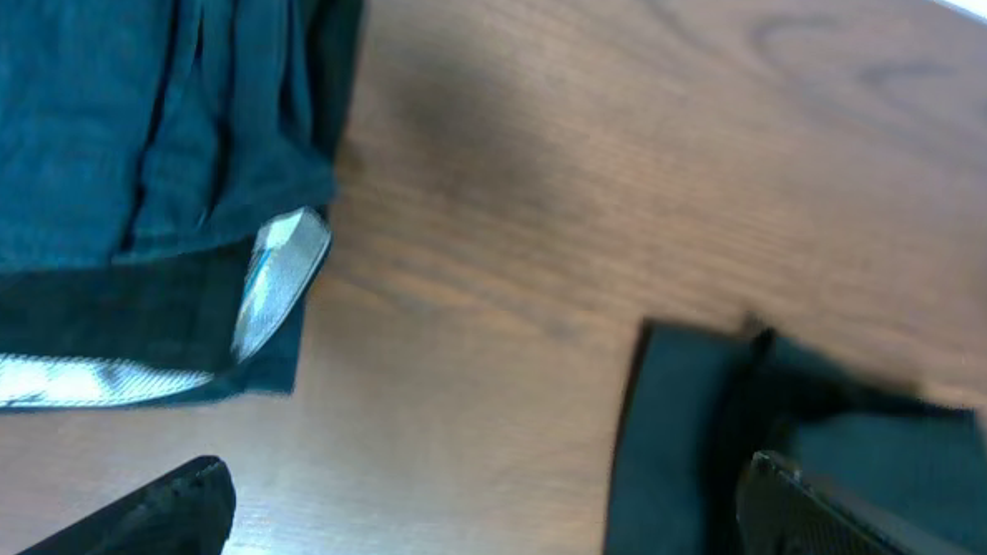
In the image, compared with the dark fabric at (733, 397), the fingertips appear lower.
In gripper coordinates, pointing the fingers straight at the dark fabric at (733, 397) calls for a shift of 5.9in to the right and 5.2in down.
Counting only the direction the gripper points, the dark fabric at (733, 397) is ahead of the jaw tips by 7.7in.
